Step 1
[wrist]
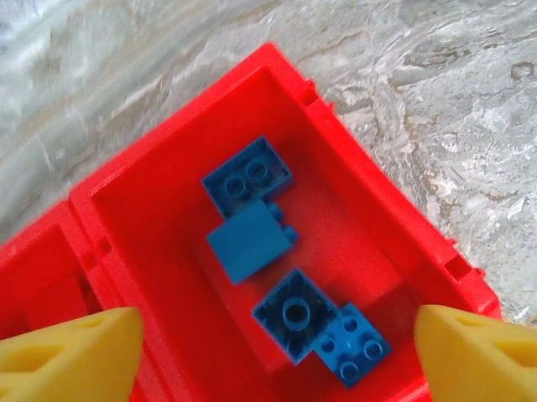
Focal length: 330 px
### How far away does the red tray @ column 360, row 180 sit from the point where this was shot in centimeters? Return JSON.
{"estimate_cm": 13}

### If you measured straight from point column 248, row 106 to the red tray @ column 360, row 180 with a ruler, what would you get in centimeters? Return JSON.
{"estimate_cm": 7}

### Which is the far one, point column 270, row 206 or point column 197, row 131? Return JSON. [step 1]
{"estimate": "point column 270, row 206"}

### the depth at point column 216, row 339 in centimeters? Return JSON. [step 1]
{"estimate_cm": 17}

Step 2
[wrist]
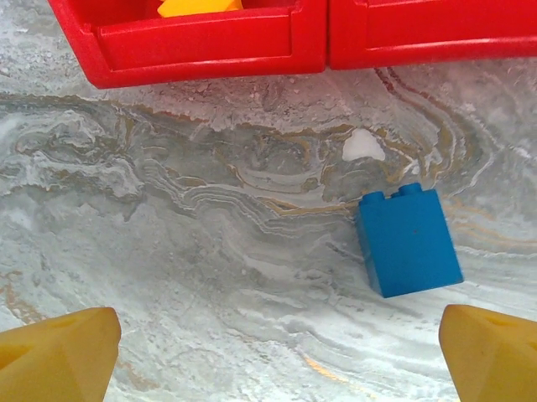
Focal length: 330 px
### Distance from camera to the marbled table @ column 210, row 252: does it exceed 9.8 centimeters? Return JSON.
{"estimate": true}

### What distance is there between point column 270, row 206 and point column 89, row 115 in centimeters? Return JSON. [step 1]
{"estimate_cm": 17}

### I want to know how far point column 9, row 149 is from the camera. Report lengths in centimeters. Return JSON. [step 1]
{"estimate_cm": 27}

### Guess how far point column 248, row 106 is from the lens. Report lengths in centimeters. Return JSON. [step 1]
{"estimate_cm": 16}

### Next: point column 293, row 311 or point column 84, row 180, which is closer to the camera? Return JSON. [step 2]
{"estimate": "point column 293, row 311"}

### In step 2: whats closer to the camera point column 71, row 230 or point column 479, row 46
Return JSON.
{"estimate": "point column 479, row 46"}

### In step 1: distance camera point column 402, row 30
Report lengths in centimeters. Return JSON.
{"estimate_cm": 22}

